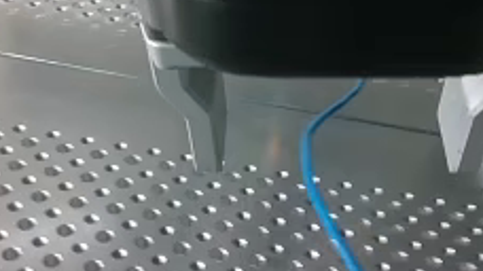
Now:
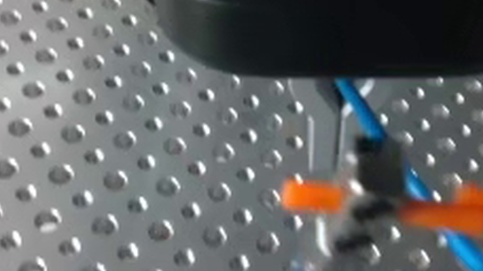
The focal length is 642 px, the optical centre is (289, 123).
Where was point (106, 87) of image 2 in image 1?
[123, 228]
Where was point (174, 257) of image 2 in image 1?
out of view
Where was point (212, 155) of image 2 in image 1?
out of view
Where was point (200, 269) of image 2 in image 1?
out of view
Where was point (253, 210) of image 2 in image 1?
out of view
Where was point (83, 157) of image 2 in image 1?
out of view
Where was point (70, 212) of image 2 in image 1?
out of view
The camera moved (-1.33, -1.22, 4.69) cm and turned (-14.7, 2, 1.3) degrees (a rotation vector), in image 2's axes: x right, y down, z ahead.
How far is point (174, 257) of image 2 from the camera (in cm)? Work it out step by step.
In image 1: out of view, so can't triangulate
Depth by eye ≈ 23.4 cm
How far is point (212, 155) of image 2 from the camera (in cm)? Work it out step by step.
In image 1: out of view, so can't triangulate
Depth by eye ≈ 26.5 cm
